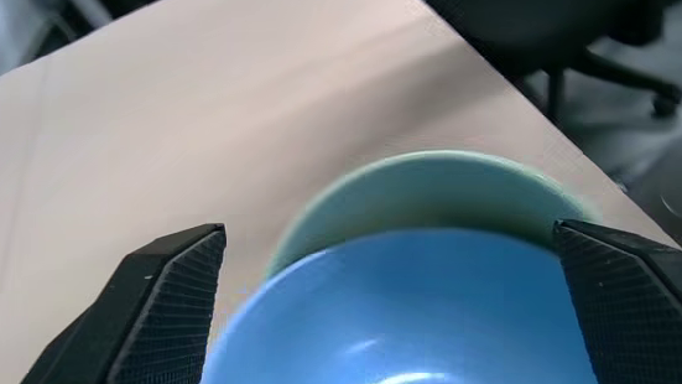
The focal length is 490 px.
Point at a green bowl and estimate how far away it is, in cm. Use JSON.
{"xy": [426, 188], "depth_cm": 17.3}
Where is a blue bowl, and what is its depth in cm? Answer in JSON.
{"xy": [412, 361], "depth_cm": 19.2}
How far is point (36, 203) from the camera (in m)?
0.397
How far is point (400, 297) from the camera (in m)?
0.190
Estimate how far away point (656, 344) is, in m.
0.069
